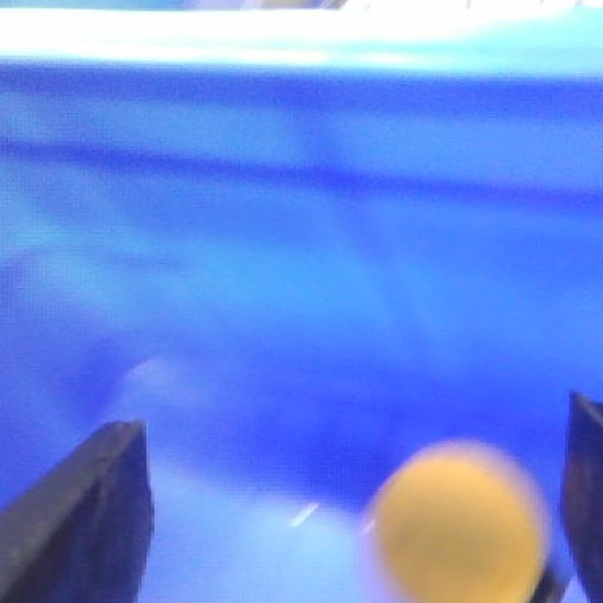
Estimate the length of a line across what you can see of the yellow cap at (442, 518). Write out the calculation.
Physical size ≈ 3.9 cm
Endpoints: (387, 482), (538, 582)
Apparent size = √((538 - 387)² + (582 - 482)²) = 181 px
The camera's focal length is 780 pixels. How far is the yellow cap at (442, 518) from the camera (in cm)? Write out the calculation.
Depth = focal length · physical size / apparent size = 780 · 3.9 / 181 = 16.8 cm
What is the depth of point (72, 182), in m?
0.229
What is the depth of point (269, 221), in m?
0.211
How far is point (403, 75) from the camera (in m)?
0.148
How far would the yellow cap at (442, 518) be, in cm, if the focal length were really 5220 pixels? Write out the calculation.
Depth = focal length · physical size / apparent size = 5220 · 3.9 / 181 = 112.5 cm
